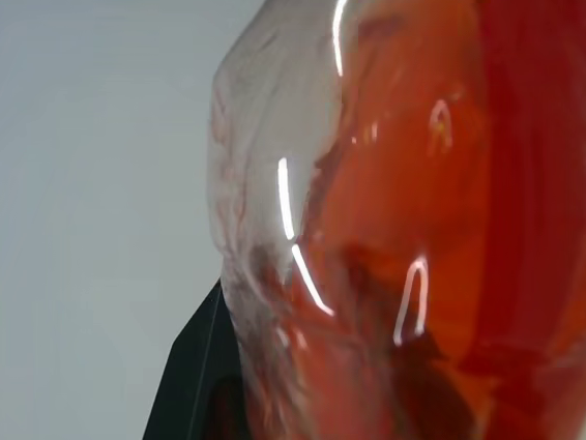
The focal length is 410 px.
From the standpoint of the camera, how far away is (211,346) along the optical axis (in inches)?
2.73

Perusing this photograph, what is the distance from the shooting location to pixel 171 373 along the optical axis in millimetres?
66

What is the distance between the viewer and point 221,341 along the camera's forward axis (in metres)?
0.070

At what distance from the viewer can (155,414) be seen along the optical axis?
0.198ft

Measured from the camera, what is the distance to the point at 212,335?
0.230 ft

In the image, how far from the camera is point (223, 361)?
68 millimetres

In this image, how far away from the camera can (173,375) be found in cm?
6.6

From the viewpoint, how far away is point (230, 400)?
0.067 m

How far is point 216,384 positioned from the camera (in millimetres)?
67
